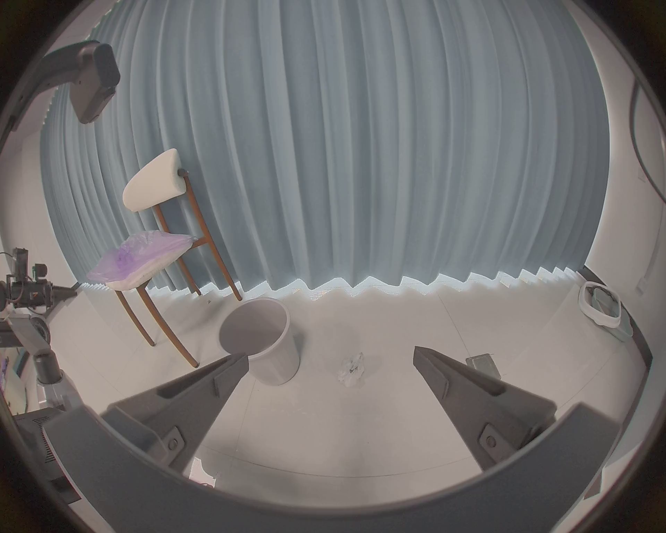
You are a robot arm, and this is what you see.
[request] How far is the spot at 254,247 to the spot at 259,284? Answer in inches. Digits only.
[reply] 9.6
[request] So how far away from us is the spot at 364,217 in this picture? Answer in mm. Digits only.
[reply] 735
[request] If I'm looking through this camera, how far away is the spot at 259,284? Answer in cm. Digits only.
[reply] 98.5
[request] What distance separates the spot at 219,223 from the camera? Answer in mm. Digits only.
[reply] 734
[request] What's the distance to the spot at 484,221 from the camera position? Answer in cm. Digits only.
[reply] 66.3
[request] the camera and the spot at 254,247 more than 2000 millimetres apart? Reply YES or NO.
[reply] NO
